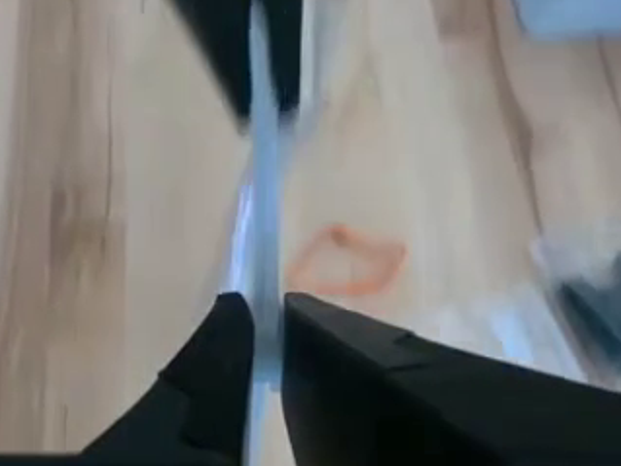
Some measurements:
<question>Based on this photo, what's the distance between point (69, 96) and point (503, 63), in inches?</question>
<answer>About 12.0 inches.</answer>
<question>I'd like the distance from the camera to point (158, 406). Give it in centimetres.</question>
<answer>About 6.5 centimetres.</answer>
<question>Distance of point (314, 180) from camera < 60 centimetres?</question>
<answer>Yes.</answer>
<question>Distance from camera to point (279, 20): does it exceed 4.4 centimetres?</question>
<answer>Yes.</answer>
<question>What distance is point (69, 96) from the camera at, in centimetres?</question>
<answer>About 37.3 centimetres.</answer>
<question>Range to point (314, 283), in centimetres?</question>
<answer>About 38.3 centimetres.</answer>
